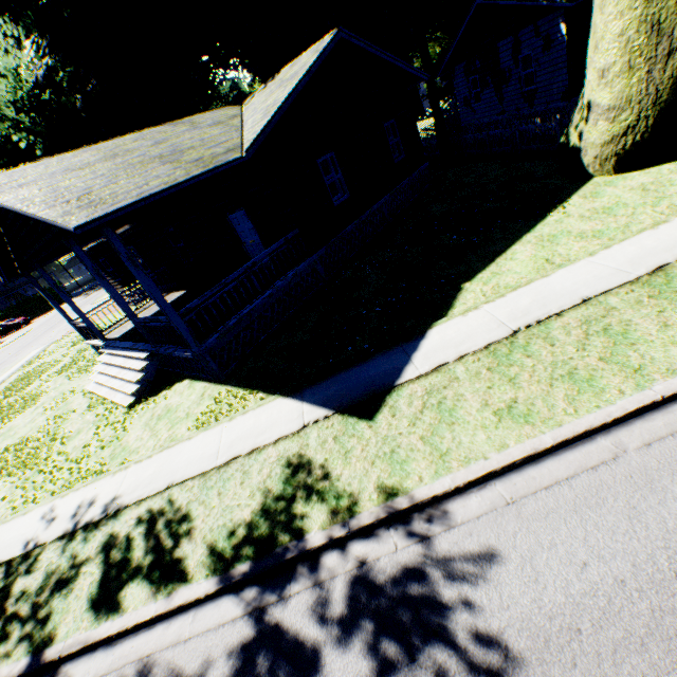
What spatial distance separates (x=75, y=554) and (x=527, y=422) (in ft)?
24.2

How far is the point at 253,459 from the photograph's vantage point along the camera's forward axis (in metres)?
5.81

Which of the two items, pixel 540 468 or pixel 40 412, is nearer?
pixel 540 468

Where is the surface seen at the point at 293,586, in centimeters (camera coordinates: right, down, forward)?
(-52, 289, 395)

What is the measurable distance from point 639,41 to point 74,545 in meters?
16.0

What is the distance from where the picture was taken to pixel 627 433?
3850 mm

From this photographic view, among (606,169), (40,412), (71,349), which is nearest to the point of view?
(606,169)

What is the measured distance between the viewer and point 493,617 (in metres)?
3.03

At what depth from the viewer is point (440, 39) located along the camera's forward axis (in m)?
32.6

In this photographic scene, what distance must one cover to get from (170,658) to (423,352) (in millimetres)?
5459

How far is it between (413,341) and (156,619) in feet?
18.8

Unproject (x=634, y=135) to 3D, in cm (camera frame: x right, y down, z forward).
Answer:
(770, -527, 881)

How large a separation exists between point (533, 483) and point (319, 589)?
2680 millimetres

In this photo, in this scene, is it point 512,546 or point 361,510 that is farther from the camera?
point 361,510

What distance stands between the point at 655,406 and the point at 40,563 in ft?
31.3

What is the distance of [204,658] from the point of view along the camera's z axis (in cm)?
370

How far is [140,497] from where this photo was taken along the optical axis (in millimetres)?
6211

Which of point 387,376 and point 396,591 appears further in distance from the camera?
point 387,376

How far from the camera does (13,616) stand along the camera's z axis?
16.8 ft

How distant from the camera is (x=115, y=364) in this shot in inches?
446

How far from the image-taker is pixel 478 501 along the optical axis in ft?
12.8

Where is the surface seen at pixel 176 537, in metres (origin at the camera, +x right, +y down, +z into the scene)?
(-2.44, 3.00, 5.09)

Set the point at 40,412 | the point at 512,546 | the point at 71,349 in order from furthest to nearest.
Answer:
the point at 71,349, the point at 40,412, the point at 512,546
